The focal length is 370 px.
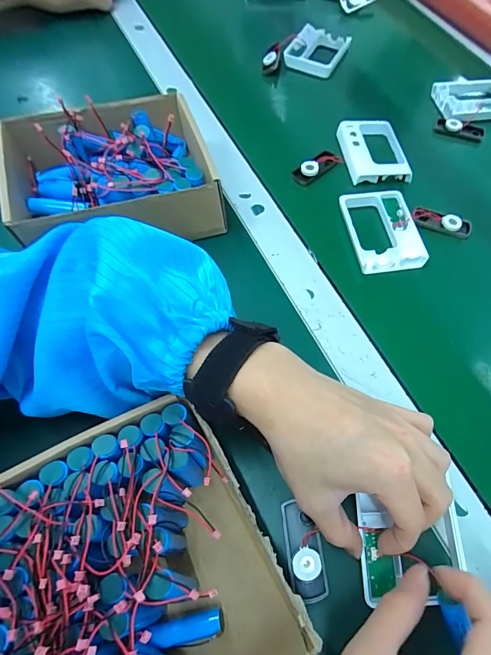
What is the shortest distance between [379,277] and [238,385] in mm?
221

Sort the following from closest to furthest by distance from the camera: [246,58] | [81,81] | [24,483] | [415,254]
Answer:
[24,483]
[415,254]
[81,81]
[246,58]

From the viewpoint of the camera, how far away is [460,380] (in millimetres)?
298

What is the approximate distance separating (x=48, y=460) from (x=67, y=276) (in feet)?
0.337

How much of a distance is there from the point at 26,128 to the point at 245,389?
340mm

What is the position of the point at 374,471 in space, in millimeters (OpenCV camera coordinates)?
(66, 75, 165)

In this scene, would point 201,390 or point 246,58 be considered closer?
point 201,390

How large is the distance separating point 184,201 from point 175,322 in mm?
173

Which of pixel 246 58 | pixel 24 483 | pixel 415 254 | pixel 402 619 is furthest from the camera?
pixel 246 58

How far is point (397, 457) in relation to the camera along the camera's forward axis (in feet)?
0.543

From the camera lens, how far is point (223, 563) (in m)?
0.215

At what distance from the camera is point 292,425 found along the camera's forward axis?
0.610 feet

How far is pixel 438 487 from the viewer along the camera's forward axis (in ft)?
0.587

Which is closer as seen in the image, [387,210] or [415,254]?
[415,254]

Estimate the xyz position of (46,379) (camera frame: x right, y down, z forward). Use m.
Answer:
(-0.105, 0.035, 0.223)

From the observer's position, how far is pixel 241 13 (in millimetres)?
994

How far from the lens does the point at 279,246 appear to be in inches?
14.69

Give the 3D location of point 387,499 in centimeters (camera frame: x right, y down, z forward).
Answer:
(7.5, 9.2, 16.6)

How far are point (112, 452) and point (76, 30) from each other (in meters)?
0.619

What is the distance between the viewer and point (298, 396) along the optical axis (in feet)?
0.636

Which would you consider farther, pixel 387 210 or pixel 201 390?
pixel 387 210

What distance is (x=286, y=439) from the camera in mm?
185
